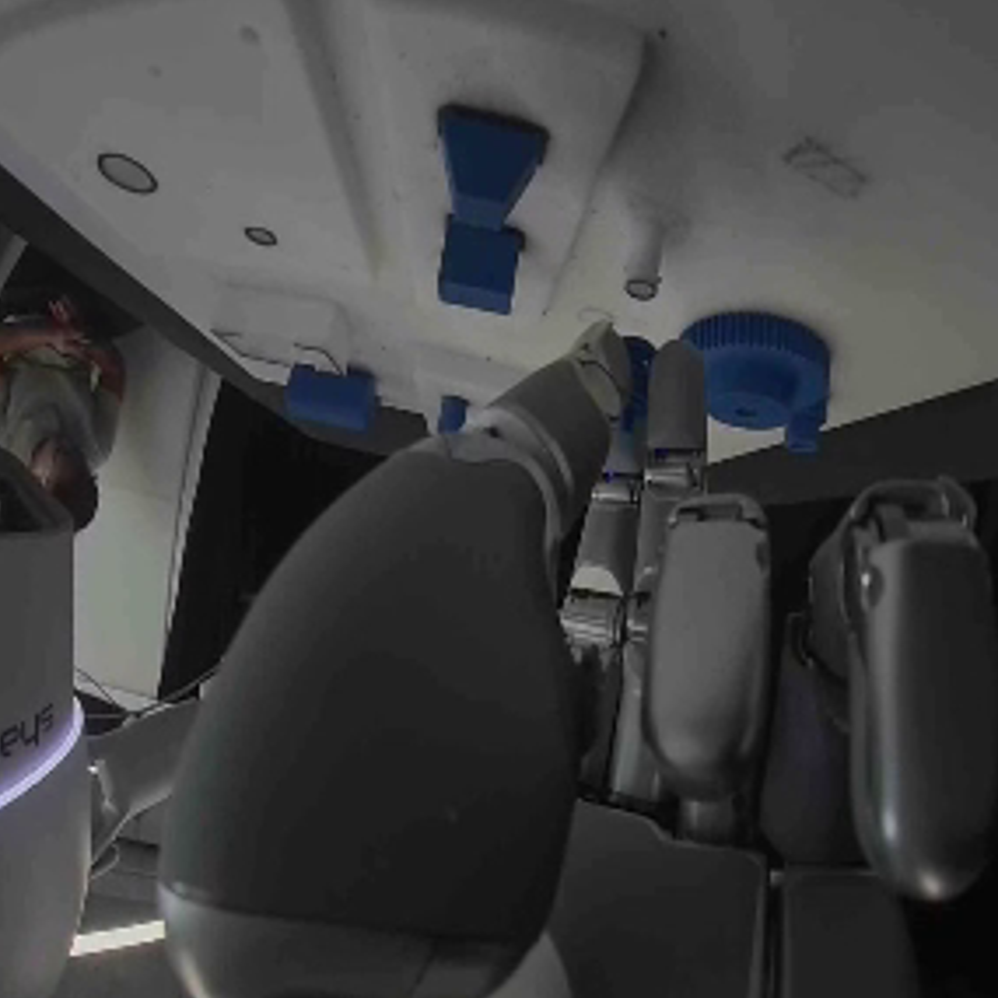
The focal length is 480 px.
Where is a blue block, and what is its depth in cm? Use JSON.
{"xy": [491, 159], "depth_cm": 8.4}
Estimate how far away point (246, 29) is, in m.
0.066
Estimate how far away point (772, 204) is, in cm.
9.8
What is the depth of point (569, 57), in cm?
6.9
